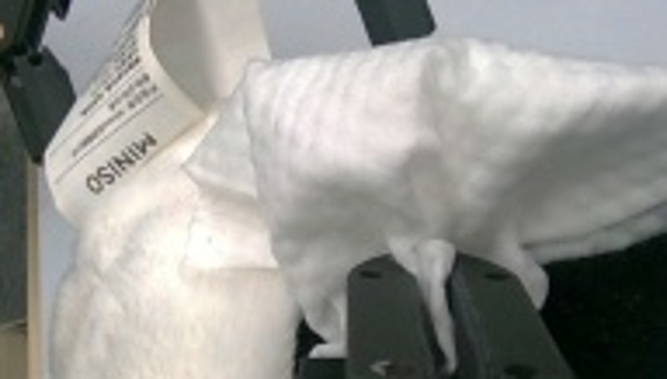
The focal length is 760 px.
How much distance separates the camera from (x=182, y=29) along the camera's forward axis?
0.175 meters

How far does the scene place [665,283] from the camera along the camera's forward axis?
0.359 ft

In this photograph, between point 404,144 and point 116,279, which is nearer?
point 404,144

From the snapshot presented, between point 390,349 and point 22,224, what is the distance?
132.1 centimetres

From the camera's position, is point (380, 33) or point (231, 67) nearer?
point (231, 67)

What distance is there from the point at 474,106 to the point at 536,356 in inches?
1.33

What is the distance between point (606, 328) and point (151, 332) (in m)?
0.077

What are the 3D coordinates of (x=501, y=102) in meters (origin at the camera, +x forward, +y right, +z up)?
(0.095, 0.021, 0.011)

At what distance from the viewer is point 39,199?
0.393 metres

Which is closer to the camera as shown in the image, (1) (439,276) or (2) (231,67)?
(1) (439,276)

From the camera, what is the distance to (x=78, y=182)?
173 mm

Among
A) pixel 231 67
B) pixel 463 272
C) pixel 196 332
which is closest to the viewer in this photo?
pixel 463 272

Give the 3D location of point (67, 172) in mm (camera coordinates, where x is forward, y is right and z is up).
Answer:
(174, -60, 4)

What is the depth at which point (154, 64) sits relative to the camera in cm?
16.7

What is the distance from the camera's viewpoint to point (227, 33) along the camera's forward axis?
0.179 m

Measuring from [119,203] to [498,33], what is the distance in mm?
333

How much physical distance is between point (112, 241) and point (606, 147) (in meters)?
0.105

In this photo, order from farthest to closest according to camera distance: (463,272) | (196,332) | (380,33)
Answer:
(380,33) → (196,332) → (463,272)

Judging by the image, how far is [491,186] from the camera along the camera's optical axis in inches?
3.93

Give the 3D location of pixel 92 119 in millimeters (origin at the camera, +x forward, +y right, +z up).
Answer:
(172, -54, 15)

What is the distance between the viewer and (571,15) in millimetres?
457

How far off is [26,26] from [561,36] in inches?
13.28

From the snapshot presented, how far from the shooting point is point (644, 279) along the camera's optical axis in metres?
0.112
